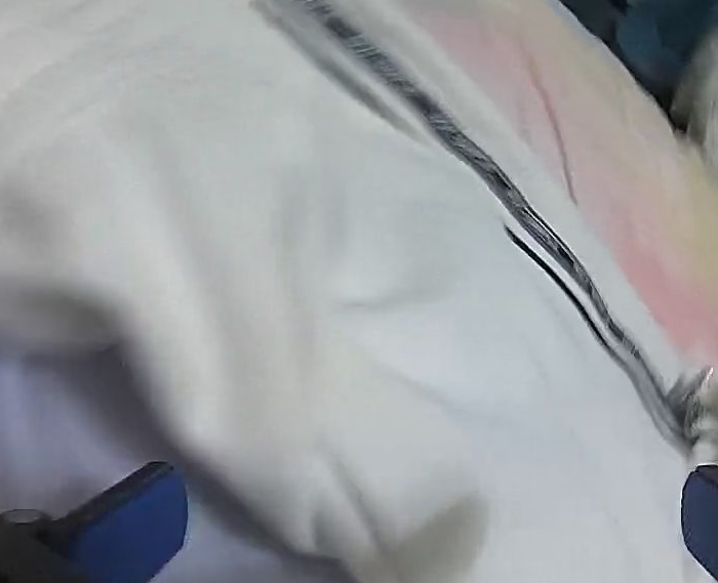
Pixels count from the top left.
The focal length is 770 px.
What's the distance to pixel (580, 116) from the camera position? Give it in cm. Somewhere near 52.0 cm.
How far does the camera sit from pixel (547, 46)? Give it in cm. 54.0 cm.
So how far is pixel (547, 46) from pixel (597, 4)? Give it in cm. Straight line: 97.5 cm.
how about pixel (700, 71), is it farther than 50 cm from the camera Yes.
